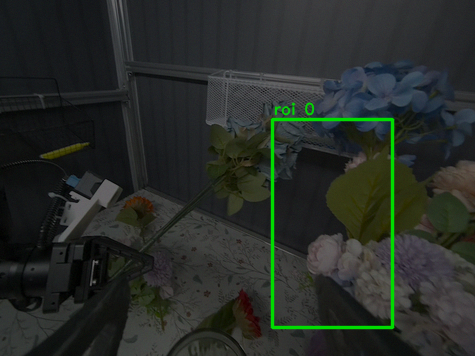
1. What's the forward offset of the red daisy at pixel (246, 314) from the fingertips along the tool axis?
6.8 inches
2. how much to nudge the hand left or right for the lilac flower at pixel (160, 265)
5.0 inches left
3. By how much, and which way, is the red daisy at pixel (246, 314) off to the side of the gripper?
1.8 inches right
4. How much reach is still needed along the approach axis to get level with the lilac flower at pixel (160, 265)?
8.8 inches
